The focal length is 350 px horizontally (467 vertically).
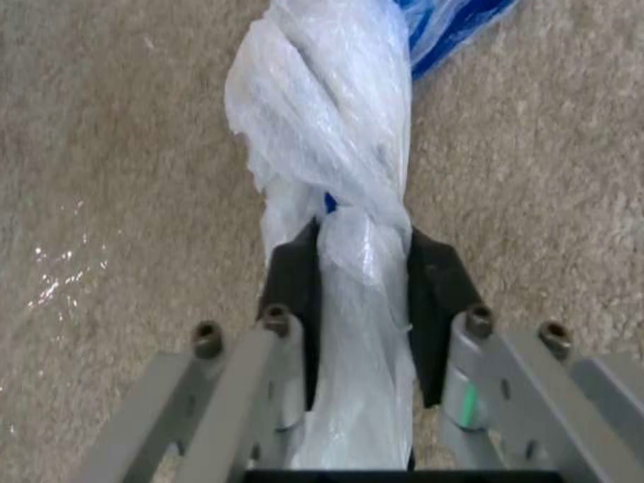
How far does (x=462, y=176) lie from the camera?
139 millimetres

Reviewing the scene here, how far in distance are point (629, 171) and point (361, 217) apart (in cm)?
11.0

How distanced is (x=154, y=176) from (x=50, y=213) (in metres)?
0.053

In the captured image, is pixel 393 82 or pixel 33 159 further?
pixel 33 159

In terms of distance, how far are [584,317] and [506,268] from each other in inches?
1.27

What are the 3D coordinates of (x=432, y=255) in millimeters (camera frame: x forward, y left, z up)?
(102, -33, -3)

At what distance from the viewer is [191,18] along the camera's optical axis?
154mm

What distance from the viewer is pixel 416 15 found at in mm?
127

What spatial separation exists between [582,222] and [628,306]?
1.16 inches

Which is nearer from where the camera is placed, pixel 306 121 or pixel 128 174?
pixel 306 121

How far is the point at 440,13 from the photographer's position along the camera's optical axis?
128mm

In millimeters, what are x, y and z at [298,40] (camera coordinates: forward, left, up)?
(111, 7, 48)

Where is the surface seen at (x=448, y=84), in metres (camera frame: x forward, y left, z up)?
(0.140, -0.052, 0.048)

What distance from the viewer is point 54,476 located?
158 millimetres

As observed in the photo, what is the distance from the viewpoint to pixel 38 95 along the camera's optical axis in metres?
0.163

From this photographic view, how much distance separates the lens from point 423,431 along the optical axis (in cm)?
13.8

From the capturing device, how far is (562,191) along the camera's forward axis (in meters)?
0.134

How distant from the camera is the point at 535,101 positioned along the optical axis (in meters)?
0.136

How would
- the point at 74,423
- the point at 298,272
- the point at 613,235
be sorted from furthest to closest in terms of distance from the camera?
the point at 74,423, the point at 613,235, the point at 298,272

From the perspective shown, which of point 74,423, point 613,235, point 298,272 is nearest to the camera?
point 298,272

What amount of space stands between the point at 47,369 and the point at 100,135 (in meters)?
0.085

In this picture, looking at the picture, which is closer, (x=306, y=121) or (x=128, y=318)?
(x=306, y=121)

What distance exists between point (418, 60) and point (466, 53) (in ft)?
0.069
